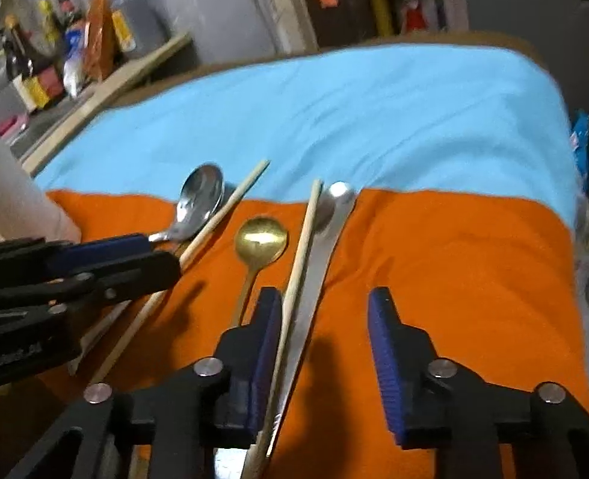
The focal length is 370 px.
I want to know how far point (518, 161) is from the camera.
Answer:
17 centimetres
From the camera's point of view, how much farther is point (76, 103) than point (307, 53)?
Answer:
31 centimetres
is point (542, 331) behind point (481, 281) depth-wise
Answer yes or no.
Answer:
No
Work out how far point (320, 53) is from the camera's viewpoint.
Answer:
29 centimetres
